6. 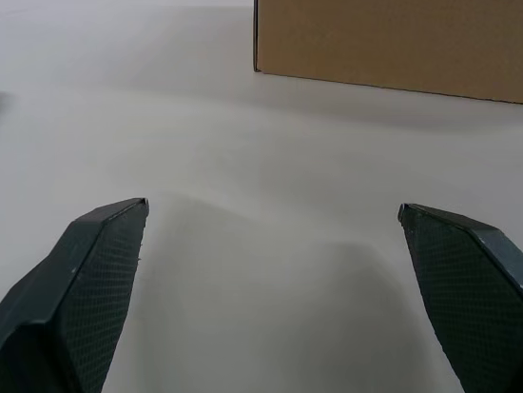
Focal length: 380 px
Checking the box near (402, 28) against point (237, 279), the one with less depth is point (237, 279).
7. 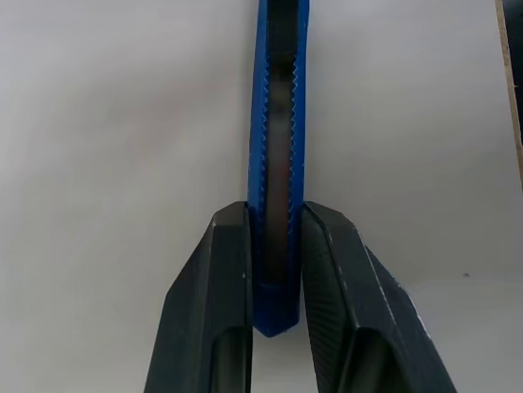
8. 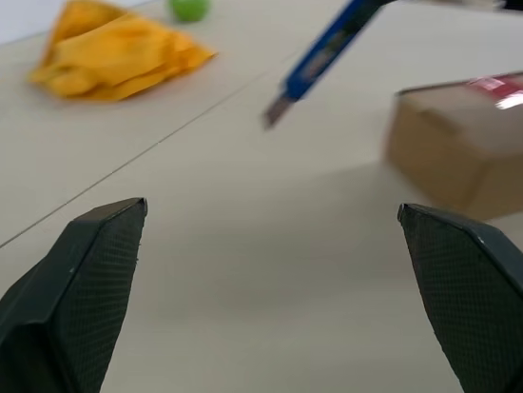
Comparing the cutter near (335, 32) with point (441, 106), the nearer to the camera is the cutter near (335, 32).
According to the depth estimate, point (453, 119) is 23.9 cm from the camera.
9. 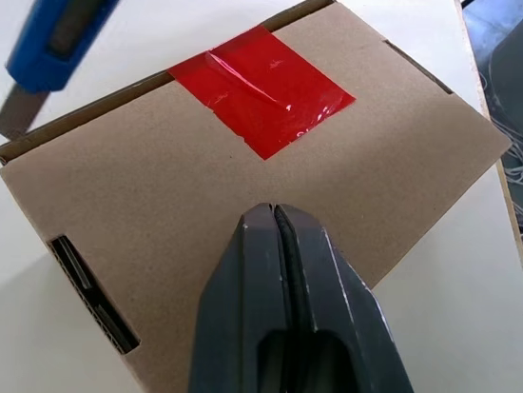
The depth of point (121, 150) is 10.6 cm.
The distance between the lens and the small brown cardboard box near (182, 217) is 10.0 cm.
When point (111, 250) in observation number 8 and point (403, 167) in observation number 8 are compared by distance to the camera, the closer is point (111, 250) in observation number 8.
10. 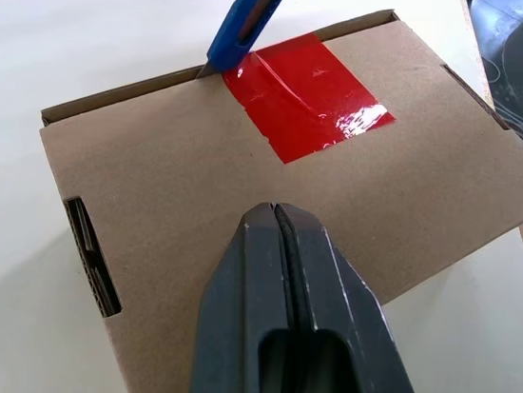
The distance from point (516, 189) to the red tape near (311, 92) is 7.2 cm.
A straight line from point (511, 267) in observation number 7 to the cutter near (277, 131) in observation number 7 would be 6.6 cm long.
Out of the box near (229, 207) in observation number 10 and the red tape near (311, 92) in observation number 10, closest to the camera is the box.
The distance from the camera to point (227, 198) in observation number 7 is 9.9 cm.
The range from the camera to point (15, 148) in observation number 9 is 10.3 cm.
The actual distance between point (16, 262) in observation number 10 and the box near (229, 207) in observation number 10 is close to 9.6 cm.
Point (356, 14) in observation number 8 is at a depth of 17.3 cm.
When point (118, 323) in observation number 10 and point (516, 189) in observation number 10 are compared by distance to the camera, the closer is point (118, 323) in observation number 10.
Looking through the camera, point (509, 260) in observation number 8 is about 6.8 cm away.
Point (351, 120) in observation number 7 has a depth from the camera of 10.0 cm.
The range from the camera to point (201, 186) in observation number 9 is 10.6 cm.
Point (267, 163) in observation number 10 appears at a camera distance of 11.2 cm.
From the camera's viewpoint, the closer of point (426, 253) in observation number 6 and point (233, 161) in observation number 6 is point (426, 253) in observation number 6.
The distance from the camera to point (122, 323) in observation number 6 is 8.2 cm.
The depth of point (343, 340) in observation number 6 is 8.8 cm.
